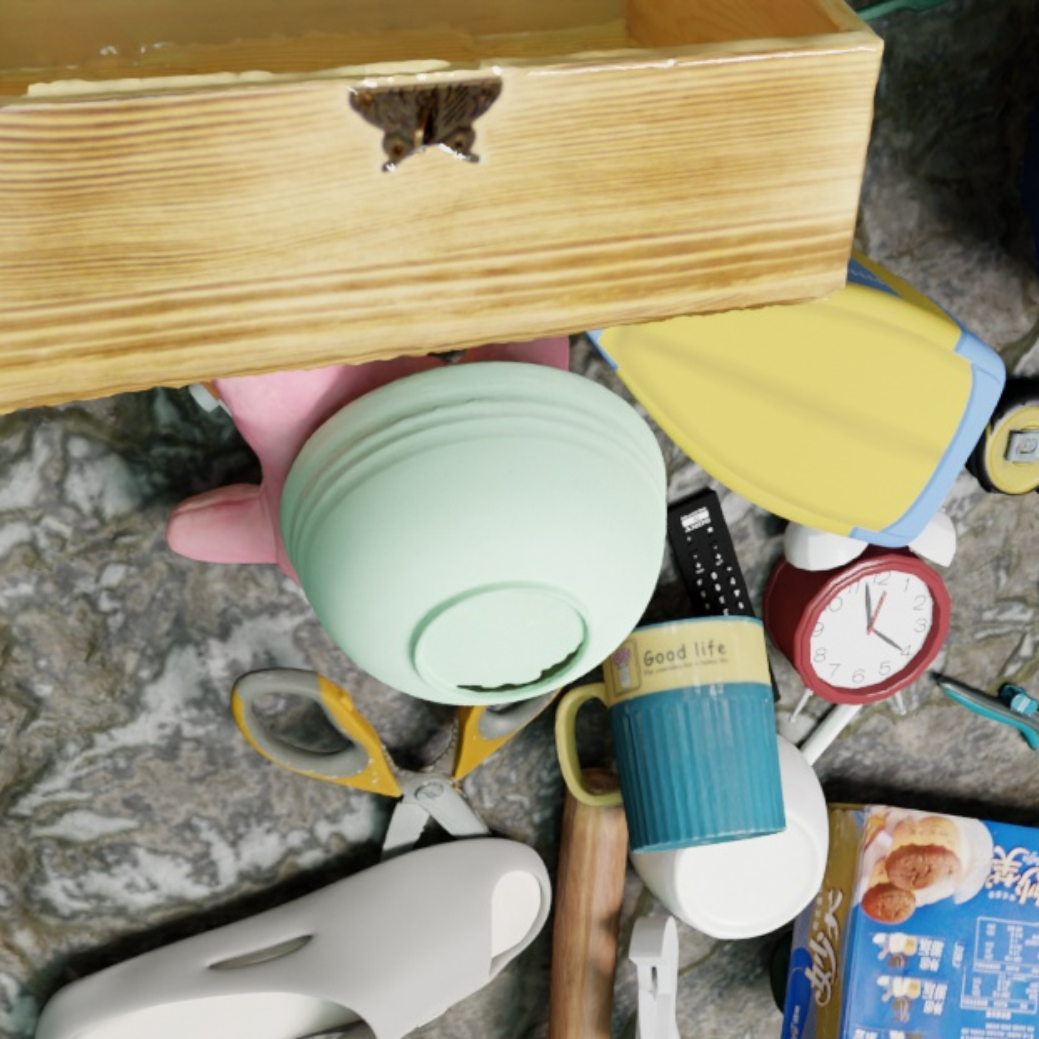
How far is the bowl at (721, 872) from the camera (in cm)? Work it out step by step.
Endpoints: (662, 904), (819, 780)
True size: about 11.0 cm
Apparent size = sqrt((819 - 662)^2 + (904 - 780)^2) = 200 px
Focal length: about 1530 px
Distance = focal length * true size / apparent size = 1530 * 11.0 / 200 = 84.2 cm
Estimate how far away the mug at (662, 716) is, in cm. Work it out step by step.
Endpoints: (675, 619), (675, 848)
True size: about 11.5 cm
Apparent size = 848 - 619 = 229 px
Distance = focal length * true size / apparent size = 1530 * 11.5 / 229 = 76.8 cm
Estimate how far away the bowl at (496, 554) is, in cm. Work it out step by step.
Endpoints: (280, 527), (667, 527)
True size: about 14.7 cm
Apparent size = 667 - 280 = 387 px
Distance = focal length * true size / apparent size = 1530 * 14.7 / 387 = 58.1 cm
